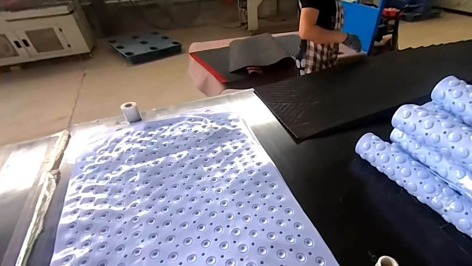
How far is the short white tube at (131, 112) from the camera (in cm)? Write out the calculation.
Opposite edges: (127, 102), (134, 122)
True span ~ 9.7 cm
Apparent span = sqrt((134 - 127)**2 + (122 - 102)**2) = 21 px
Focal length ~ 240 px
Distance from the camera = focal length * true span / apparent span = 240 * 9.7 / 21 = 110.9 cm
